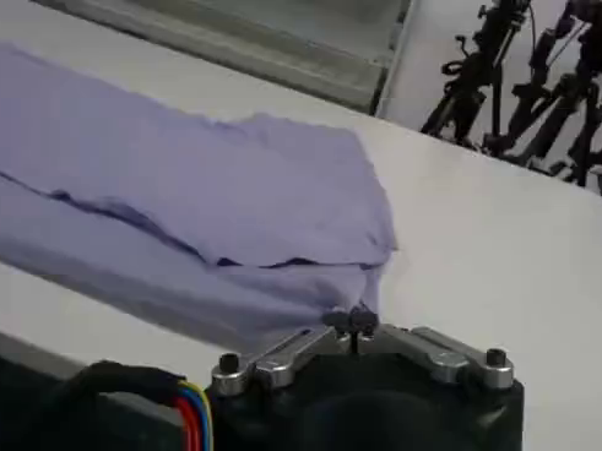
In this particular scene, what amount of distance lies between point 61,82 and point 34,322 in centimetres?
37.3

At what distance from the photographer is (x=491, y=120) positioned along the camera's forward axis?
1.194 metres

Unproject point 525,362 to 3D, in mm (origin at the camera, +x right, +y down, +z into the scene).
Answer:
(176, 107, 300)

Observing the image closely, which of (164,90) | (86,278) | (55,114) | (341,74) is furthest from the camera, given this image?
(341,74)

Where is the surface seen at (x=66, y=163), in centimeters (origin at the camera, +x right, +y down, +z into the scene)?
(-21.4, -5.7, 39.4)

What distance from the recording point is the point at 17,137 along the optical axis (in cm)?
41.3

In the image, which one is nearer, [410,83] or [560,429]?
[560,429]

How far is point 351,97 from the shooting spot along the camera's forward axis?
1060mm

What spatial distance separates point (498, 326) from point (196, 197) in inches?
11.47

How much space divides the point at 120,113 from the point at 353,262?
0.329m

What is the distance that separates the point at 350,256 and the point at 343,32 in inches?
47.04

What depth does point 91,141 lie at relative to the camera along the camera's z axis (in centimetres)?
43.2

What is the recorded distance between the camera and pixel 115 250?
0.313 m

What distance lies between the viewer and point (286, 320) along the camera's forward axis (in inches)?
11.37

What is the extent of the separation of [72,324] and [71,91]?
355mm

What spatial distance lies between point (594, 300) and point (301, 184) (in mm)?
330

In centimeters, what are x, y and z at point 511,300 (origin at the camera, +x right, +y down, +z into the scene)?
(19.7, 7.0, 36.0)

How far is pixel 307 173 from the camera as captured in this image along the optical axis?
46.9cm

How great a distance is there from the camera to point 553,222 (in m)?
0.519

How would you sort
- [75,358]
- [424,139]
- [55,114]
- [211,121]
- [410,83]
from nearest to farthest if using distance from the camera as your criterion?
[75,358] < [55,114] < [211,121] < [424,139] < [410,83]

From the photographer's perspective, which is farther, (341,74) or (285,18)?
(285,18)

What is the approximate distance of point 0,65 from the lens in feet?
1.716

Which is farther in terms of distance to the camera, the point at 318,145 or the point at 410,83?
the point at 410,83
